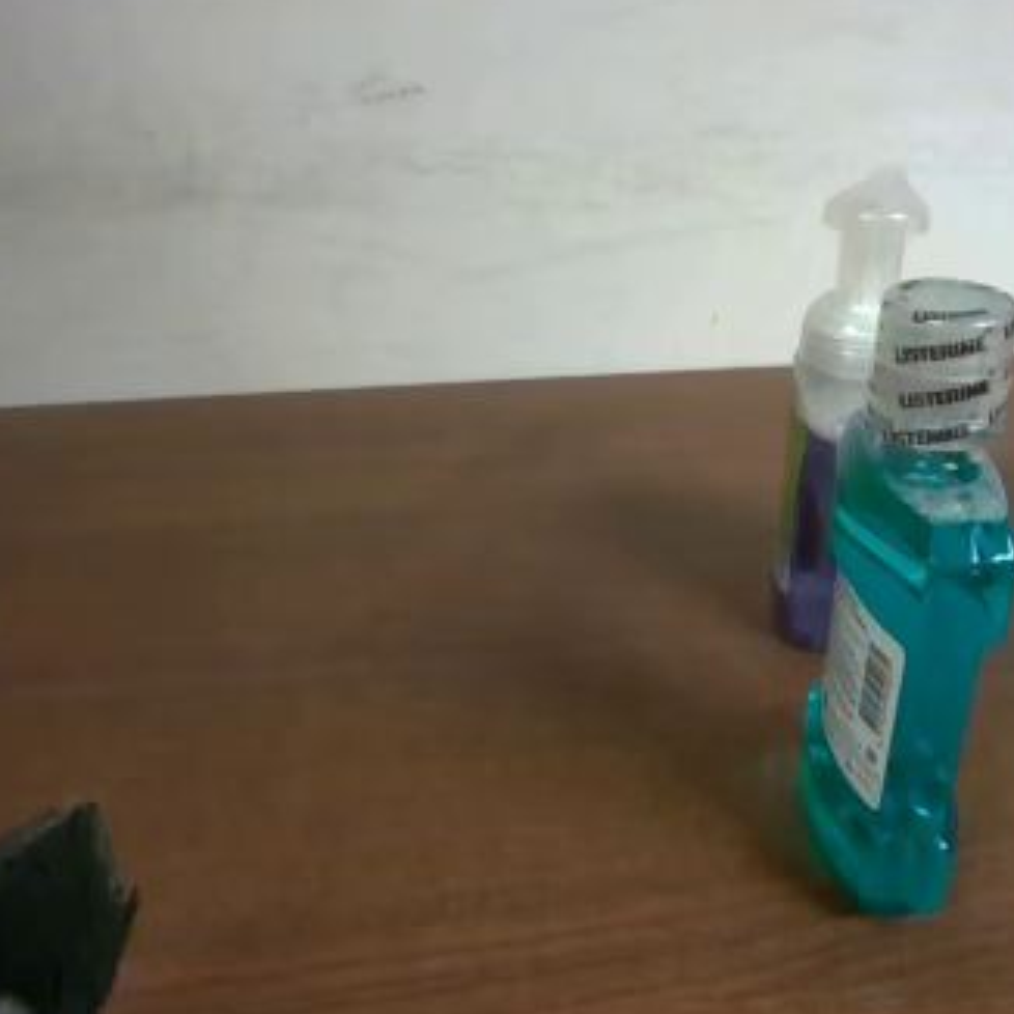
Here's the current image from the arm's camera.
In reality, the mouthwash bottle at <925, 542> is 4.6 cm wide.
